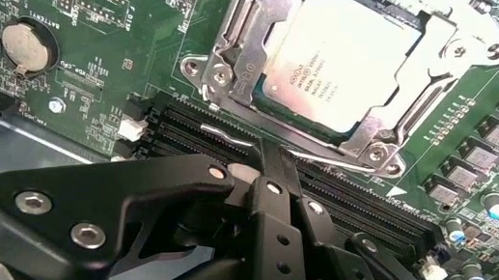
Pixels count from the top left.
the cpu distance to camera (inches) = 5.3
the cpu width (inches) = 1.8
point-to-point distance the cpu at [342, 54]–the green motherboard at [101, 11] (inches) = 3.7
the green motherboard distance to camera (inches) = 5.9
